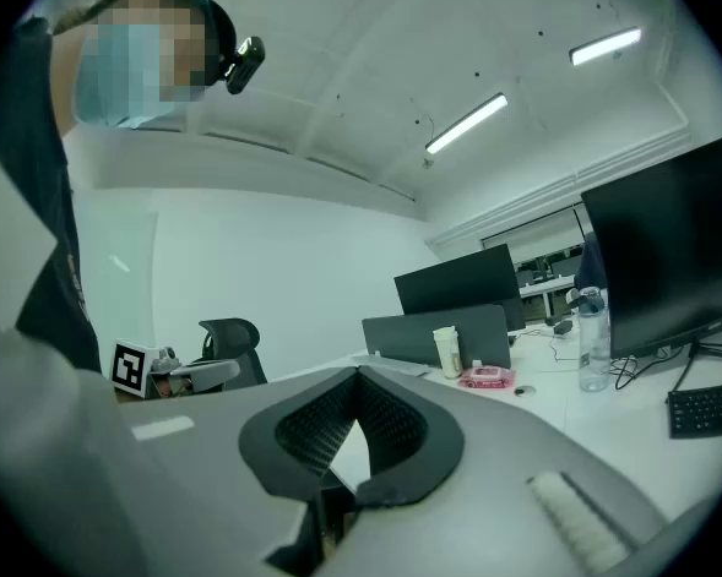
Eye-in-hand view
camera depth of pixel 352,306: 219 centimetres.
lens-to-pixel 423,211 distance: 374 centimetres.
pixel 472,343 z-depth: 62 centimetres.
